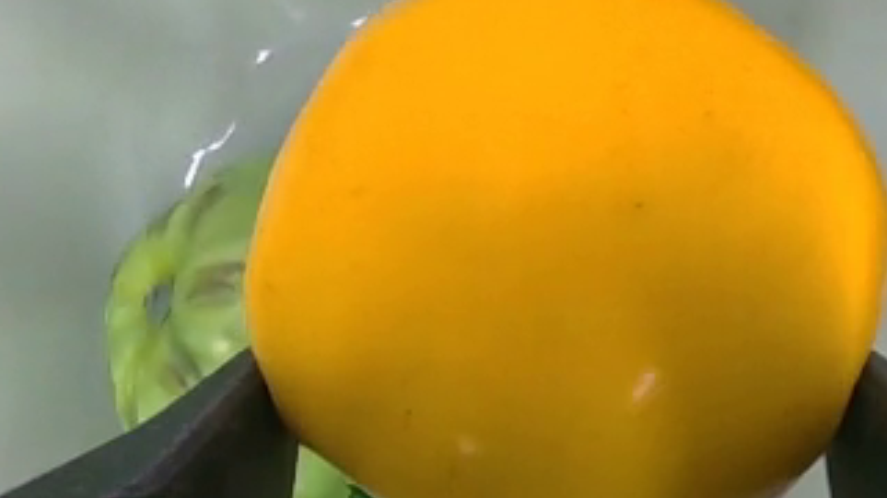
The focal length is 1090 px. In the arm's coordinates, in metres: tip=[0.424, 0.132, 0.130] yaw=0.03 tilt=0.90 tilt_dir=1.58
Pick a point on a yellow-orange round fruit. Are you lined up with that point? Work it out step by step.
Yellow-orange round fruit: pixel (567, 247)
Spot straight below the gripper: (564, 371)
Error right in the image ≈ 0.000 m
Error up in the image ≈ 0.016 m
Image right, in the arm's axes = (cos(yaw), sin(yaw)) = (cos(0.03), sin(0.03)) = (1.000, 0.030)
Image up, in the arm's axes = (-sin(yaw), cos(yaw)) = (-0.030, 1.000)
Move = error right * image right + error up * image up = 0.000 * (1.000, 0.030) + 0.016 * (-0.030, 1.000) = (0.000, 0.016) m
Goal = tip + move = (0.424, 0.132) + (0.000, 0.016) = (0.424, 0.148) m
Length of the move = sqrt(0.000^2 + 0.016^2) = 0.016 m
Lined up (within 0.02 m)? 0.016 < 0.02, so yes
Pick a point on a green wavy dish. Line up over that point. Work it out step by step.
Green wavy dish: pixel (15, 26)
Spot straight below the gripper: (564, 371)
Error right in the image ≈ -0.110 m
Error up in the image ≈ 0.063 m
Image right, in the arm's axes = (cos(yaw), sin(yaw)) = (cos(0.03), sin(0.03)) = (1.000, 0.030)
Image up, in the arm's axes = (-sin(yaw), cos(yaw)) = (-0.030, 1.000)
Move = error right * image right + error up * image up = -0.110 * (1.000, 0.030) + 0.063 * (-0.030, 1.000) = (-0.112, 0.060) m
Goal = tip + move = (0.424, 0.132) + (-0.112, 0.060) = (0.312, 0.192) m
Length of the move = sqrt((-0.112)^2 + 0.060^2) = 0.127 m
Lined up before moving (within 0.02 m)? 0.127 >= 0.02, so no
